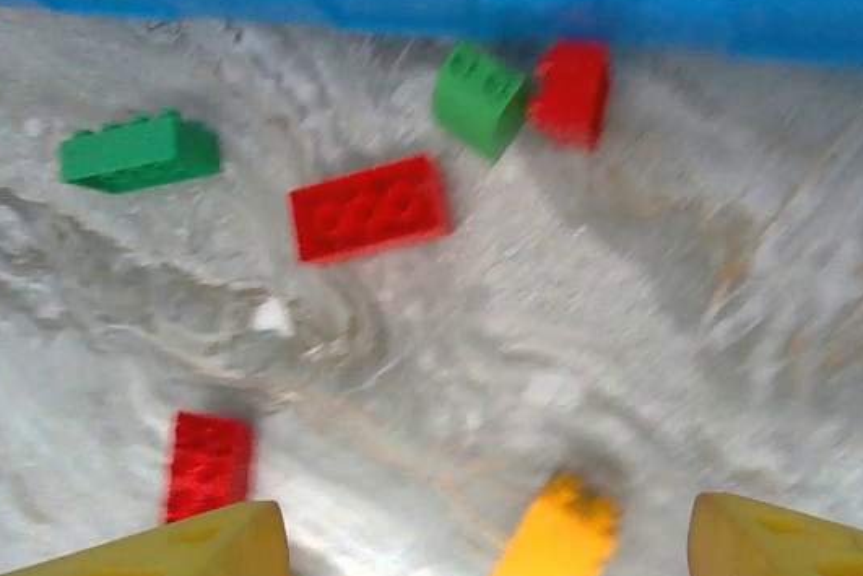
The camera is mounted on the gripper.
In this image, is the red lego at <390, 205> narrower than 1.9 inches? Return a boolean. True
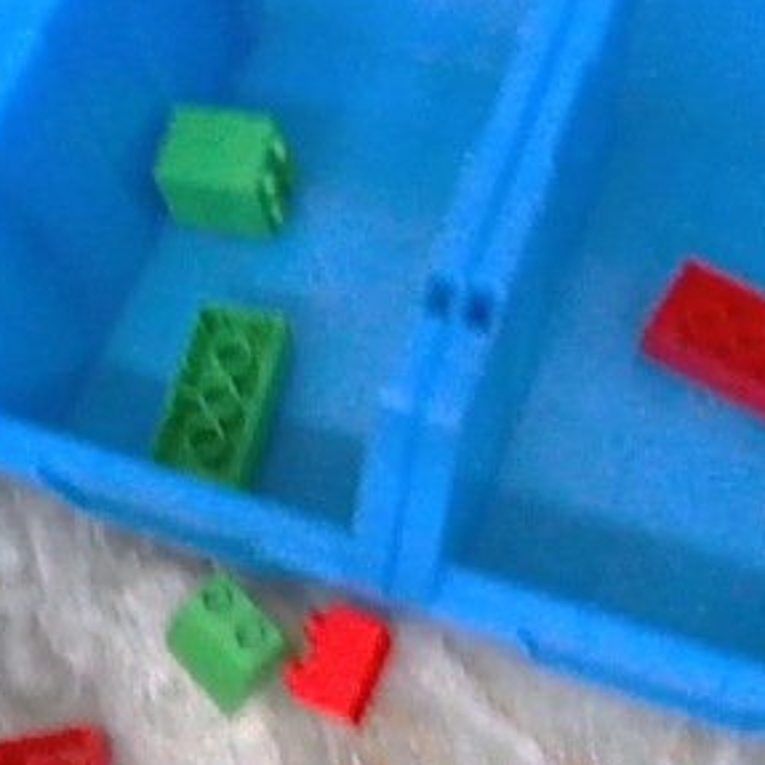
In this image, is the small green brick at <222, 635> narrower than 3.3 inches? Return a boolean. True
